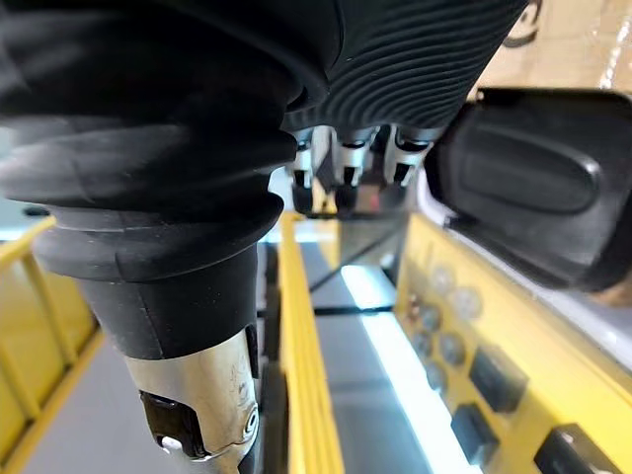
the spot at (416, 119)–the spot at (199, 302) distance (meters): 0.09
distance to the spot at (416, 119) minus distance to the spot at (141, 102) (meters): 0.06
estimated depth of the spot at (214, 395) (meters): 0.07
the spot at (199, 302) z-depth (meters): 0.06
estimated depth of the spot at (487, 43) (meters): 0.07
the spot at (238, 306) observed depth (meters): 0.07
sensor-to-spot at (231, 252) distance (meters): 0.06
